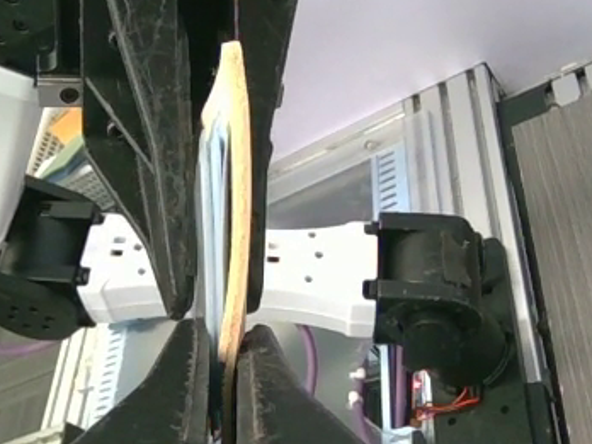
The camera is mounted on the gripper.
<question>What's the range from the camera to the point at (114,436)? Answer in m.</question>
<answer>0.084 metres</answer>
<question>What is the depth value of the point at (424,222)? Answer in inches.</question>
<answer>19.1 inches</answer>
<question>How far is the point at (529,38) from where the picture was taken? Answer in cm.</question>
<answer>71.9 centimetres</answer>
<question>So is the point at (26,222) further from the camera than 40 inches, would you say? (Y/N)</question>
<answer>N</answer>
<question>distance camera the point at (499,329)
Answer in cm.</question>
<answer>52.8 centimetres</answer>
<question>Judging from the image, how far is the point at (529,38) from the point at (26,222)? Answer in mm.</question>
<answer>500 millimetres</answer>
